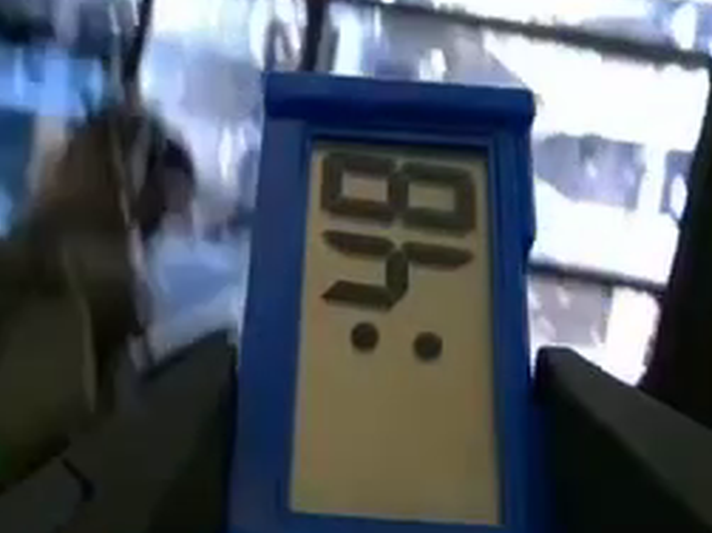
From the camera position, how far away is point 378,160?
0.376 feet

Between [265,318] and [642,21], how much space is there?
3587mm

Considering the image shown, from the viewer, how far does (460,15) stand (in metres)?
3.401

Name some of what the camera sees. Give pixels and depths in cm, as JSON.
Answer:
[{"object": "display", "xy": [390, 338], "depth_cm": 10.5}]

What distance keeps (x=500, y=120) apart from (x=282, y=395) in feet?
0.147

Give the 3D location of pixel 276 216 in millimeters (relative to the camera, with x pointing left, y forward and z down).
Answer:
(10, 109, -6)

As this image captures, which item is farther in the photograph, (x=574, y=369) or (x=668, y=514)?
(x=574, y=369)

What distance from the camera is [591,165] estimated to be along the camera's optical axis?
3.516 metres

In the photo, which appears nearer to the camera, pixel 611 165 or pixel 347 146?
pixel 347 146

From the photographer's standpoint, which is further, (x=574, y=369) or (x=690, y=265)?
(x=690, y=265)

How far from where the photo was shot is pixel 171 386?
0.092 metres

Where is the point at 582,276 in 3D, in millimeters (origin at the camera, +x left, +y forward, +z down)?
(-857, 3571, 35)

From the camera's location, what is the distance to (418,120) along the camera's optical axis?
116mm

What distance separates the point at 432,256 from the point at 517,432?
0.074 feet

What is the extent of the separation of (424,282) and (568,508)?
0.029 metres

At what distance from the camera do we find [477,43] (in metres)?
3.427

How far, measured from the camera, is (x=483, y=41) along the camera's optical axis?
3.425m

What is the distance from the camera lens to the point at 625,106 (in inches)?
136.62
